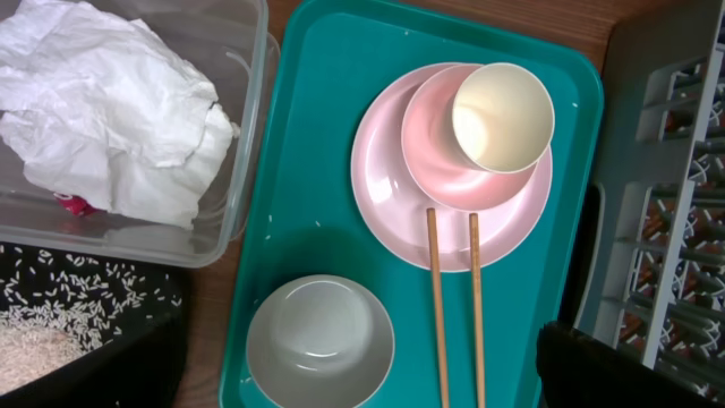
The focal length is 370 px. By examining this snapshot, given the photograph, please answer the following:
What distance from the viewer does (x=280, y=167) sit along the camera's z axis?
0.331 m

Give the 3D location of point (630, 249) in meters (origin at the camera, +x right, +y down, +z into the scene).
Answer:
(0.224, 0.038, 0.307)

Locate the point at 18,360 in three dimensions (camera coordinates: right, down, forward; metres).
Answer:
(-0.294, 0.133, 0.311)

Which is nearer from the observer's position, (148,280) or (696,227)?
(148,280)

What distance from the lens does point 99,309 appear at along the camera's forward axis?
1.051 feet

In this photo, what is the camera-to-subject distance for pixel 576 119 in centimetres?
35.9

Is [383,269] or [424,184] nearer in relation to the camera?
[424,184]

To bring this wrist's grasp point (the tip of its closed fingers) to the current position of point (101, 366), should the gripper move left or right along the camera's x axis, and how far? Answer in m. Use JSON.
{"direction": "left", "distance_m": 0.046}

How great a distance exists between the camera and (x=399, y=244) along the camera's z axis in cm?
33.5

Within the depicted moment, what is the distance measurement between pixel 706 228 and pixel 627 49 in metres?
0.196

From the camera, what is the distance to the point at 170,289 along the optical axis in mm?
326

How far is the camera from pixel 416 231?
344 mm

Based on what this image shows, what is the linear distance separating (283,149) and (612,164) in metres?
0.301

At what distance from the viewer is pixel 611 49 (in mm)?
359

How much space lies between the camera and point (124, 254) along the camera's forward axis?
0.741ft

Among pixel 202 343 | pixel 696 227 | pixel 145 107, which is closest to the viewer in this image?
pixel 145 107

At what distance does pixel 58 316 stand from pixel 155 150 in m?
0.176

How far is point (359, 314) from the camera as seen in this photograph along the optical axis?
34.1 cm

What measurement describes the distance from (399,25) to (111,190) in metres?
0.277

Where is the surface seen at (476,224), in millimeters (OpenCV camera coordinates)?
(97, 17, 317)

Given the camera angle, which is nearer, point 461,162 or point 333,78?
point 461,162

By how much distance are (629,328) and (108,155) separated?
428 millimetres

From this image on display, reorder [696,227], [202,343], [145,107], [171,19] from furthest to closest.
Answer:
[696,227]
[202,343]
[171,19]
[145,107]

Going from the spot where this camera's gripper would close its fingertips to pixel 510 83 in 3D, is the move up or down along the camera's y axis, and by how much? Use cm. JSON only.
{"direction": "up", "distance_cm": 12.2}

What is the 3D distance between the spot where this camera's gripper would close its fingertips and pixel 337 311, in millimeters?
255

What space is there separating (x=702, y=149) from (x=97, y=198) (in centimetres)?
44.8

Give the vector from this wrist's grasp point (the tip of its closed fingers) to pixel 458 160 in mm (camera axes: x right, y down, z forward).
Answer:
(77, -70, 204)
